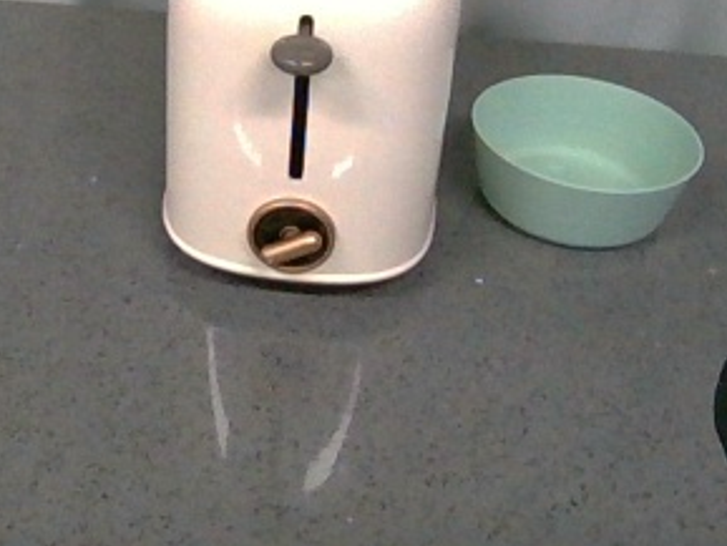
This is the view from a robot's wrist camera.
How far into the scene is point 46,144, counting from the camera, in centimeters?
57.7 cm

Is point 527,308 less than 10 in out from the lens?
no

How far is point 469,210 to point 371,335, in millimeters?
122 mm

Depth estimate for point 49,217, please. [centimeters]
52.0 cm

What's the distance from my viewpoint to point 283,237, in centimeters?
44.9 cm

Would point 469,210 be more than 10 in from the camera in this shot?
yes

